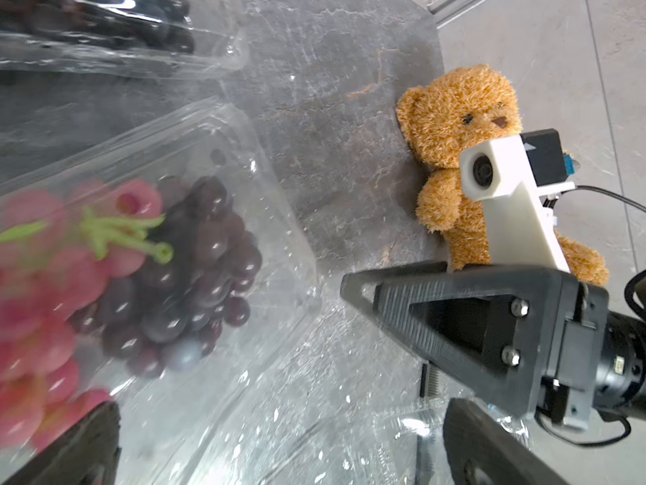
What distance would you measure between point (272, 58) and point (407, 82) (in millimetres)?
244

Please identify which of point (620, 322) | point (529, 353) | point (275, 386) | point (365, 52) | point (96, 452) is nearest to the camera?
point (96, 452)

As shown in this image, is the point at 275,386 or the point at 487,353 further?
the point at 275,386

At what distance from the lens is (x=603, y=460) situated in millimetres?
582

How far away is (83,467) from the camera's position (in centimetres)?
7.3

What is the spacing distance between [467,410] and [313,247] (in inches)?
8.36

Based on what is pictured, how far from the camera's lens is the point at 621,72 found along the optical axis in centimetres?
49.6

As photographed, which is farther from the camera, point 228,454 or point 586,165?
point 586,165

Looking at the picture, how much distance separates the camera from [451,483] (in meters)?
0.429

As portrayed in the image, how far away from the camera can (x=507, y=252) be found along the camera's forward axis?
203 millimetres

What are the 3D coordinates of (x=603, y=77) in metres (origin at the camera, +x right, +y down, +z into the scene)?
(0.382, -0.214, 0.506)

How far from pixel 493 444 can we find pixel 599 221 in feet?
1.910

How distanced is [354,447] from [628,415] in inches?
7.58

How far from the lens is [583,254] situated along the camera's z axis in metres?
0.432

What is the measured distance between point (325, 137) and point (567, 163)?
188mm

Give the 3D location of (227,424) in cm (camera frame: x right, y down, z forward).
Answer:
(-6.5, 11.3, 21.8)

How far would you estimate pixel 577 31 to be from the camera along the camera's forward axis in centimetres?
51.3

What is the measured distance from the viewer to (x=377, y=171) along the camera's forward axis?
0.387m

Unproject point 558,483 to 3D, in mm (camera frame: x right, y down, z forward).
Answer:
(44, 43, 71)

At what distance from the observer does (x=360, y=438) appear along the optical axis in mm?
317

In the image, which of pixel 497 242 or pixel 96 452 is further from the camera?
pixel 497 242

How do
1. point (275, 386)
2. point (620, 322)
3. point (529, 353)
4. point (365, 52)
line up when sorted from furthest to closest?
point (365, 52)
point (275, 386)
point (620, 322)
point (529, 353)

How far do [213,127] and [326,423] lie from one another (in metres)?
0.241
